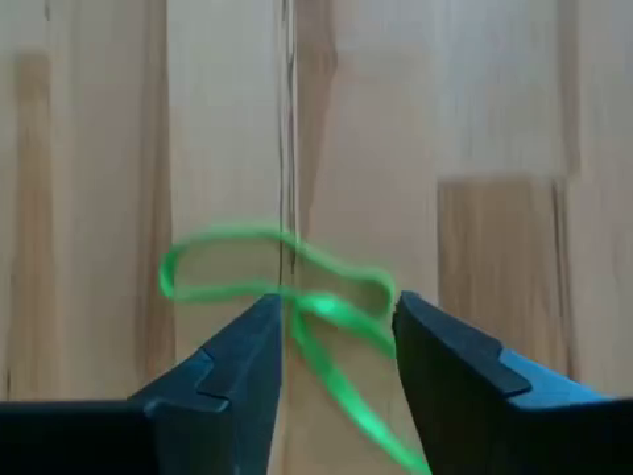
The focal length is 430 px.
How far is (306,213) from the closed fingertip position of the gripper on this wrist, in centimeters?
4.2

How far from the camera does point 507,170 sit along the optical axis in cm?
13.5

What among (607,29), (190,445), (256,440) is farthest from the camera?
(607,29)

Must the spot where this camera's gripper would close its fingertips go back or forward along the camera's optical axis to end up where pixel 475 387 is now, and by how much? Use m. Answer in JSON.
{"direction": "back", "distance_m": 0.043}

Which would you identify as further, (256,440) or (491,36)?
(491,36)

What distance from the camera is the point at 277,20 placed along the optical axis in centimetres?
14.0

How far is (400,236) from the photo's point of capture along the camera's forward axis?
138 mm

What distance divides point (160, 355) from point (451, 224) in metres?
0.106

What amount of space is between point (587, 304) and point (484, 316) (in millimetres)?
31

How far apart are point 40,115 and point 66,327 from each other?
75mm

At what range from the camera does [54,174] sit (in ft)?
0.482

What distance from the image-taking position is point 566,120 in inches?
5.26

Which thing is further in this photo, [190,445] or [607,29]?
[607,29]

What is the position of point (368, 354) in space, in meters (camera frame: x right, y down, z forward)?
(0.017, 0.038, 0.138)

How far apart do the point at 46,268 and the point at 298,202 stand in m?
0.092

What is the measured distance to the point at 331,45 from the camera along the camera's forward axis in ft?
0.456

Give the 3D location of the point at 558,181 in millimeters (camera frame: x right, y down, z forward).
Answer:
(75, -17, 134)

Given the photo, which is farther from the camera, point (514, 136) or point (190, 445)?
point (514, 136)

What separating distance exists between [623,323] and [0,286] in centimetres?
20.8

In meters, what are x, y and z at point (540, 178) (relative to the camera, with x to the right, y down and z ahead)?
(0.069, -0.018, 0.134)

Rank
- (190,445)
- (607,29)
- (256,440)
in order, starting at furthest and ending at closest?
(607,29)
(256,440)
(190,445)

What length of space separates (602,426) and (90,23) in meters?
0.175

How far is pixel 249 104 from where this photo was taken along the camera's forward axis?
14.1 cm

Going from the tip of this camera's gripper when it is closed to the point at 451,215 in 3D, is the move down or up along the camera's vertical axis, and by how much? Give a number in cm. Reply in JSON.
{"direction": "up", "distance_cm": 2.6}

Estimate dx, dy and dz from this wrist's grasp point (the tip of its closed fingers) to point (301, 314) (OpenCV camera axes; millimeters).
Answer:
(-12, 6, 30)

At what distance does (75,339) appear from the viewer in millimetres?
147

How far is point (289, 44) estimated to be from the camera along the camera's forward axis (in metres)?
0.140
